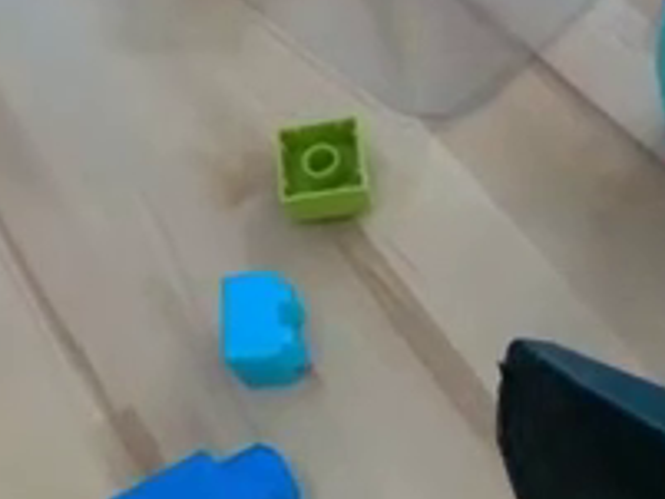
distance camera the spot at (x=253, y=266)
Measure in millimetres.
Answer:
421 mm
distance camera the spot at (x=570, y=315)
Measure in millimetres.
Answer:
393 mm
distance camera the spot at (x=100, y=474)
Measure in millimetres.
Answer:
396 mm
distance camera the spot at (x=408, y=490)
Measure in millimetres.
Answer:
377 mm
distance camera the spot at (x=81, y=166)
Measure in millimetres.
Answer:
455 mm
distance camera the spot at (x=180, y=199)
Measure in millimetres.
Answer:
439 mm
